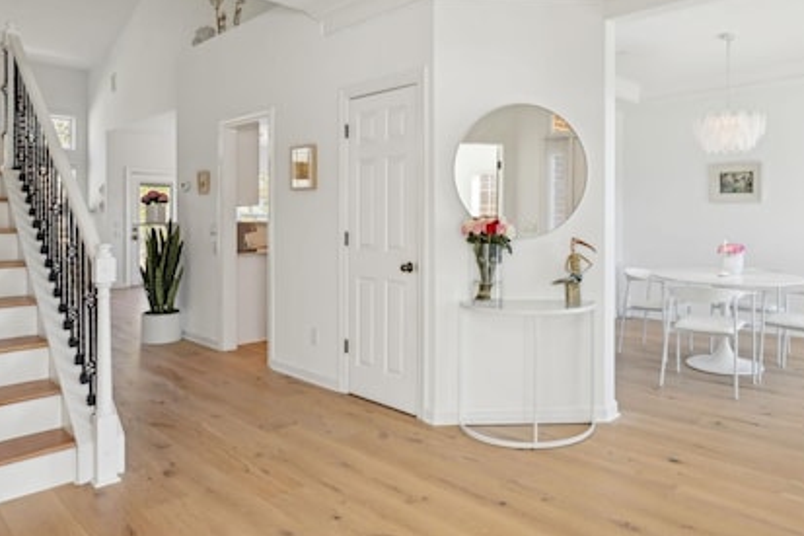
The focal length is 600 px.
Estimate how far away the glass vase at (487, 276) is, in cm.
330.3
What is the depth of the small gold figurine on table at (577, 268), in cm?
328.3
